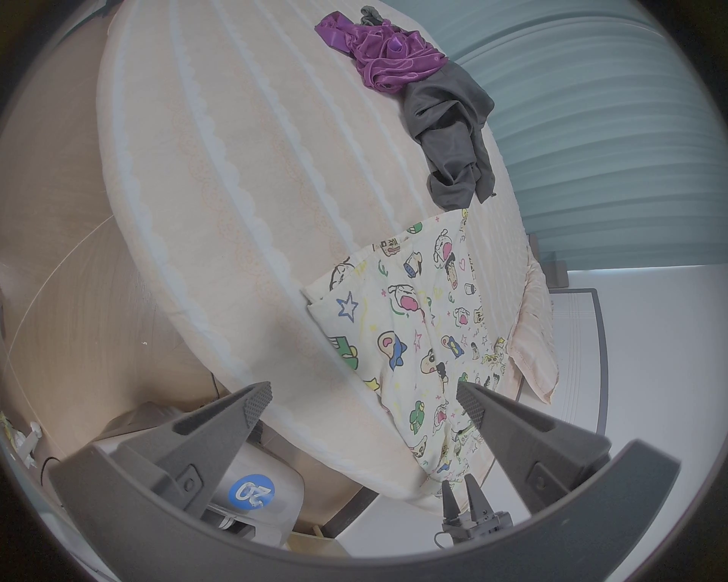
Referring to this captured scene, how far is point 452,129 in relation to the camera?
26.6 centimetres

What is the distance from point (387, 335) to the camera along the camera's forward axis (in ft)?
0.687

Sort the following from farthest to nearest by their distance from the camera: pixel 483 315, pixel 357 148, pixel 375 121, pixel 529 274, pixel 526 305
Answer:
pixel 529 274, pixel 526 305, pixel 483 315, pixel 375 121, pixel 357 148

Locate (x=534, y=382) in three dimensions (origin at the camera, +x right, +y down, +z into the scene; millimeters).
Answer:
(722, 384, 609)

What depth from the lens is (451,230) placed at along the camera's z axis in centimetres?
29.3

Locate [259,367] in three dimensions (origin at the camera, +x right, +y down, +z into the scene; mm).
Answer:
(-84, 62, 144)

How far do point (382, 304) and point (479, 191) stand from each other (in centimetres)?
45.2

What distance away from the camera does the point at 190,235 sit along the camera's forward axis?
0.113 metres

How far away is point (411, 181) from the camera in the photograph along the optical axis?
27.0 cm

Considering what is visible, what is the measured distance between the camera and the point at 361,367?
0.190m

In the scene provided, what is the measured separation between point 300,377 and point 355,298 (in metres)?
0.087

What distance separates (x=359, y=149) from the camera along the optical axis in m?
0.212

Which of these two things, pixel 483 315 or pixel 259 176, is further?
pixel 483 315

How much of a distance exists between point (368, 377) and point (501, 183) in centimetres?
96.4

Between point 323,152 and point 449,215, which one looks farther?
point 449,215

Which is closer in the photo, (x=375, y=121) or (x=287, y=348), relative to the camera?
(x=287, y=348)

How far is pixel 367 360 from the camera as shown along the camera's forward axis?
0.194m

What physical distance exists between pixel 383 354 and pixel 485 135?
1.048 m

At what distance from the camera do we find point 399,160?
0.256 metres

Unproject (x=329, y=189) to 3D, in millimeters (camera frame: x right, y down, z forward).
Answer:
(-34, -104, 186)

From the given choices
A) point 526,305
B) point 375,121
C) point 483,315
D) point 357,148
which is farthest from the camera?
point 526,305

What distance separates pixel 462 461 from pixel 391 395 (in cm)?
43.1

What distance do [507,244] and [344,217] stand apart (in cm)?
69.9
